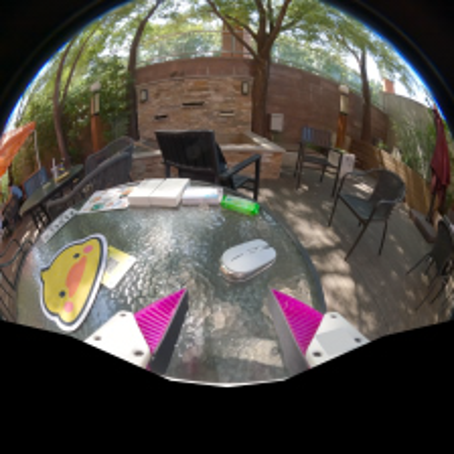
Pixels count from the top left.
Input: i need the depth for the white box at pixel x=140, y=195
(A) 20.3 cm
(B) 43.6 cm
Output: (B)
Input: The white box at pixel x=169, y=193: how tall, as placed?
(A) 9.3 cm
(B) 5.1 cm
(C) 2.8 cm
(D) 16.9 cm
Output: (C)
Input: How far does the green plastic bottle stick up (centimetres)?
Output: 1.8 cm.
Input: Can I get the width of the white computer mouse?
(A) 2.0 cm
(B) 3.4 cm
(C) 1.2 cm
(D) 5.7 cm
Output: (D)
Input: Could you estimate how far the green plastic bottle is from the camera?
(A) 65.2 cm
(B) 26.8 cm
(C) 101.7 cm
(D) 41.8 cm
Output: (D)
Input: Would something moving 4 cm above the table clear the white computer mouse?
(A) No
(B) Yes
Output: (B)
